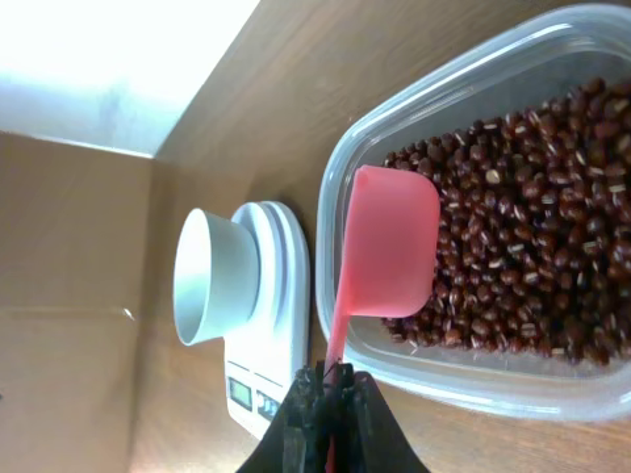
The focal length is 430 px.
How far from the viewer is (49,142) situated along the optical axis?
3.532ft

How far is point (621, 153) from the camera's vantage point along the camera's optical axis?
0.404 ft

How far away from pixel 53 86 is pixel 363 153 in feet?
2.753

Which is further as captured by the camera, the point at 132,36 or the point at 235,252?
the point at 132,36

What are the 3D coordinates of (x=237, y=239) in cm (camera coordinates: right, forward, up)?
(-6.5, 36.5, -0.3)

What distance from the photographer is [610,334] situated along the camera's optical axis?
0.407 ft

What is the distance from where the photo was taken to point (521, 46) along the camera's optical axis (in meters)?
0.127

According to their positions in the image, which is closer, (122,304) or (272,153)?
(272,153)

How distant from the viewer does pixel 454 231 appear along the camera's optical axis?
7.02 inches

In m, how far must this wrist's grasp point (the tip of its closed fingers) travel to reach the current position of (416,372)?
0.071

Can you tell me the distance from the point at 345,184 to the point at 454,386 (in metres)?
0.113

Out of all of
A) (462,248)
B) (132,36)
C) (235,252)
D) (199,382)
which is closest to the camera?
(462,248)

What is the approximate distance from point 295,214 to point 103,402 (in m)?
0.925

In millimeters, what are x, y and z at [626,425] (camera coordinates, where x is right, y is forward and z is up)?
(118, 153, -72)

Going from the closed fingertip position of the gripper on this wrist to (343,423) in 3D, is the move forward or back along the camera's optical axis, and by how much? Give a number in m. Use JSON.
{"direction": "back", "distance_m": 0.025}

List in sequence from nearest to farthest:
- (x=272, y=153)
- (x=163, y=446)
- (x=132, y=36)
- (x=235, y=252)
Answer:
(x=235, y=252), (x=272, y=153), (x=132, y=36), (x=163, y=446)

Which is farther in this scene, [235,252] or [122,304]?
[122,304]

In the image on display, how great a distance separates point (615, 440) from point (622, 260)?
0.079m

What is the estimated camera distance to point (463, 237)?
174 millimetres

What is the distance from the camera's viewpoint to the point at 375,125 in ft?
0.627

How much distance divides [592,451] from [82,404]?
1.148 meters

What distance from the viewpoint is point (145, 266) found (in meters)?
1.120

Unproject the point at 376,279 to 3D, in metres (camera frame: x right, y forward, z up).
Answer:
(0.015, 0.102, -0.010)

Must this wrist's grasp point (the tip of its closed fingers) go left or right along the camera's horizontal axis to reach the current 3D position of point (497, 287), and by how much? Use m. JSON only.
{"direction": "right", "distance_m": 0.065}

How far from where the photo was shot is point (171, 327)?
79.9 cm

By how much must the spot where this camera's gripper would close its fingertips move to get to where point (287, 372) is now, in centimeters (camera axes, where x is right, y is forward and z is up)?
(-2.8, 25.2, -7.5)

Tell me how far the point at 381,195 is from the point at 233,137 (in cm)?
53.3
